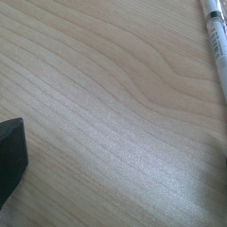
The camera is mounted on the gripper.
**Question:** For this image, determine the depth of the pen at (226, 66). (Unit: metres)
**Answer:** About 0.112m

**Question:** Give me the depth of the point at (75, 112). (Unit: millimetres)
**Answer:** About 108mm

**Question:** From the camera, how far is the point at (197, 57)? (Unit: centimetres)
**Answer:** About 12.6cm

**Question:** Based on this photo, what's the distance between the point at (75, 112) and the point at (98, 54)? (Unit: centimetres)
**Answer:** About 4.1cm

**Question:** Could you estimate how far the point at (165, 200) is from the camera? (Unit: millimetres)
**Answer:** About 90mm

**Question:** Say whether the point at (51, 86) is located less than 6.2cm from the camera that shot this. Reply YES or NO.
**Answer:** NO

